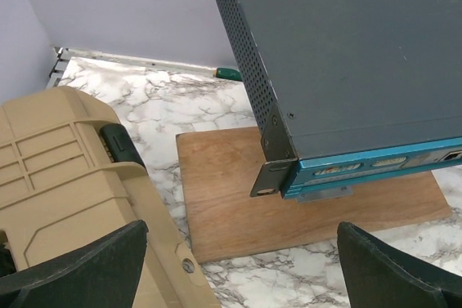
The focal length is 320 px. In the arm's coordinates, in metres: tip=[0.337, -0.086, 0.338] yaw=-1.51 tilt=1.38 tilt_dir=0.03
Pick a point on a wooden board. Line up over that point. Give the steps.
Wooden board: at (232, 225)
Where the gripper would land: (241, 230)
Gap right in the picture ≈ 0.019 m, after correcting for the viewing angle (in raw pixels, the point is left of the landing spot)
Gap up in the picture ≈ 0.130 m
Picture right, in the arm's axes = (cos(yaw), sin(yaw)) = (cos(-1.51), sin(-1.51)) = (0.061, -0.998)
Picture up, in the arm's axes = (-sin(yaw), cos(yaw)) = (0.998, 0.061)
Move = gap right * picture right + gap up * picture up = 0.019 * (0.061, -0.998) + 0.130 * (0.998, 0.061) = (0.131, -0.011) m
Goal = tip + move = (0.337, -0.086) + (0.131, -0.011) = (0.468, -0.097) m
Length of the move = sqrt(0.131^2 + (-0.011)^2) = 0.131 m
Already lined up (within 0.02 m)? 0.131 >= 0.02, so no
